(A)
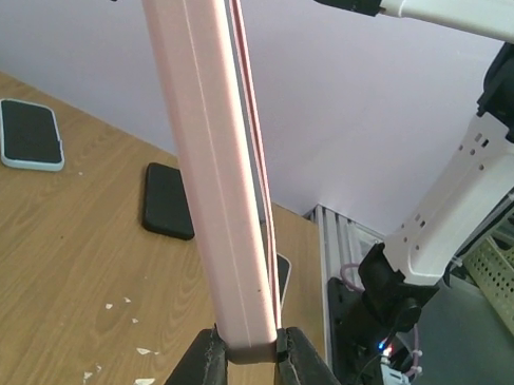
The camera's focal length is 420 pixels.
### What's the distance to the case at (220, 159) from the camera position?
7.0 cm

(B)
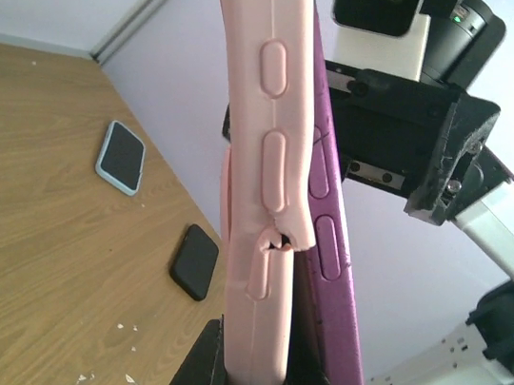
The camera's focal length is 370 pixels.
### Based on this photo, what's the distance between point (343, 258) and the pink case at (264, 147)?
2.7 cm

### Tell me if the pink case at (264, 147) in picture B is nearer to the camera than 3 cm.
nope

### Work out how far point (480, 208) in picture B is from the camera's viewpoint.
30.6 cm

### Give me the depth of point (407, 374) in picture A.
56.5 cm

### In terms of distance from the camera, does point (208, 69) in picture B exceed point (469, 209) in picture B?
yep

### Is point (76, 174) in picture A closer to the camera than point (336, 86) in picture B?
nope

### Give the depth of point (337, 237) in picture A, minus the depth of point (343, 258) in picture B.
70.1 cm

